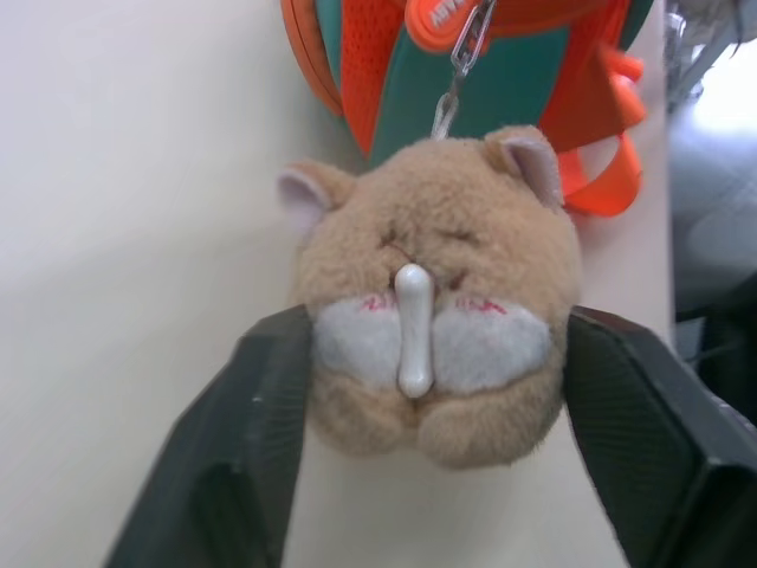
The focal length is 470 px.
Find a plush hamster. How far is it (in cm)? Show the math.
Position in the image: (438, 277)
Edge pixels: (418, 142), (462, 468)
Apparent span = √((462 − 418)² + (468 − 142)²) = 329 px
Actual span ≈ 7.0 cm
Depth = focal length × actual span / apparent span = 470 × 7.0 / 329 = 10.0 cm
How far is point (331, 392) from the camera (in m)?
0.095
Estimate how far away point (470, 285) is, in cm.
8.8
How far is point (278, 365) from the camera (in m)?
0.076
